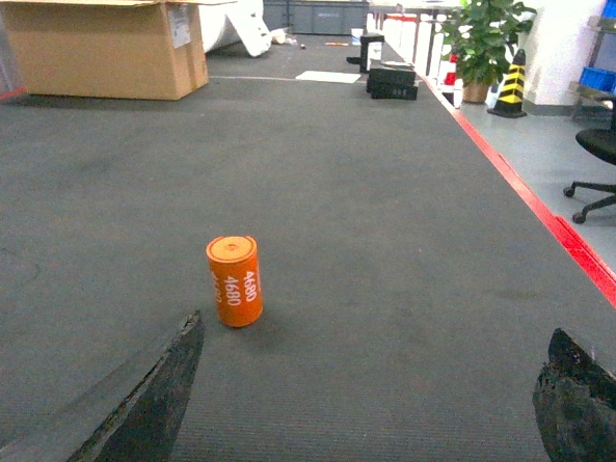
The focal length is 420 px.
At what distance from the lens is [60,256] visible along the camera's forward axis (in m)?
0.514

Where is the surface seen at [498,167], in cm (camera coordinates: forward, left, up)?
(78.9, -36.5, 12.2)

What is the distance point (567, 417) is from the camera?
0.276 feet

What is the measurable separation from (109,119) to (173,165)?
1.208ft

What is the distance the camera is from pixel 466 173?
30.04 inches

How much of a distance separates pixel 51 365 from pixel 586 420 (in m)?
0.412

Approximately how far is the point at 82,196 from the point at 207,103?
59.8 cm

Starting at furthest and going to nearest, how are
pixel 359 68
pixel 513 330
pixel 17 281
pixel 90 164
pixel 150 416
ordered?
pixel 359 68
pixel 90 164
pixel 17 281
pixel 513 330
pixel 150 416

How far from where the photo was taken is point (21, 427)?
0.316 metres

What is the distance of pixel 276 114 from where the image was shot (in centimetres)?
107.5

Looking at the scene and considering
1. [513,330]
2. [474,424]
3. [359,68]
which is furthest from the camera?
[359,68]

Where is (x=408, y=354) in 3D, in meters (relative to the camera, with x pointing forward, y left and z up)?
(0.380, -0.093, -0.114)

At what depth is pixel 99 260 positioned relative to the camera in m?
0.509

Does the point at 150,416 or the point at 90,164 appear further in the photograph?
the point at 90,164

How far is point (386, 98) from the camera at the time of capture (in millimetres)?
1226

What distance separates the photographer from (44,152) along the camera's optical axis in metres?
0.834

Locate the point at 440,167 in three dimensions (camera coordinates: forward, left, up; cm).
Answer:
(78.7, -25.3, 12.0)

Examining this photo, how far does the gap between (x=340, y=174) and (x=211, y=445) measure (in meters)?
0.526

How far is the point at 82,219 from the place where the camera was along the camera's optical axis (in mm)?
597

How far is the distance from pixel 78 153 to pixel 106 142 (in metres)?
0.066

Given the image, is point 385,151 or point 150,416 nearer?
point 150,416

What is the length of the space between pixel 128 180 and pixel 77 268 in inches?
10.41
